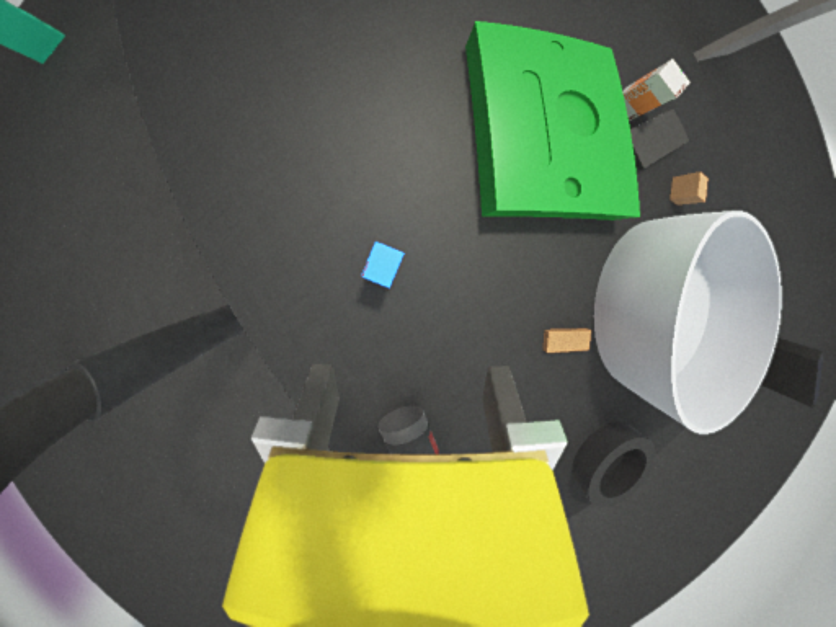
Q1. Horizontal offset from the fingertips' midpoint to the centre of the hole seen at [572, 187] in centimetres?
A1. ~20 centimetres

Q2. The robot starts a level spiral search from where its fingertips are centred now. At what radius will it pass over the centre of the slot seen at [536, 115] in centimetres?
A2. ~22 centimetres

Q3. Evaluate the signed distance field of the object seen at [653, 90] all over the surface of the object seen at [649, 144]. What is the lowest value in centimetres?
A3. ~1 centimetre

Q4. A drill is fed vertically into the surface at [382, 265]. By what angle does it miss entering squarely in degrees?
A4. ~0 deg

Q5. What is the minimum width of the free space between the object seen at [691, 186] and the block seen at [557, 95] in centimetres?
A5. ~10 centimetres

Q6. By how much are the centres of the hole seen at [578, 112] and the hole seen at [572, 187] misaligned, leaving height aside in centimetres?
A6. ~8 centimetres

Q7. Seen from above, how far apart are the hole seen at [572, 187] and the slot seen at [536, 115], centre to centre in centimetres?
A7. ~7 centimetres

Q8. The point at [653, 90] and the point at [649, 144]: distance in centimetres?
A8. ~8 centimetres

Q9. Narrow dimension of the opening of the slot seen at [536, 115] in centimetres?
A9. ~2 centimetres

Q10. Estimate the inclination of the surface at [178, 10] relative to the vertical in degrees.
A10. ~90 deg

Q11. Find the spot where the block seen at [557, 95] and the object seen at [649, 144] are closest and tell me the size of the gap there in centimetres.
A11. ~2 centimetres

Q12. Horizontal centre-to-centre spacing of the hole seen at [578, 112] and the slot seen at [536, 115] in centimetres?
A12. ~5 centimetres

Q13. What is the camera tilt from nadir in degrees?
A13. ~11 deg

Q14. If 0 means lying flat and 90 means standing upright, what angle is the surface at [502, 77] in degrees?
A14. ~0 deg

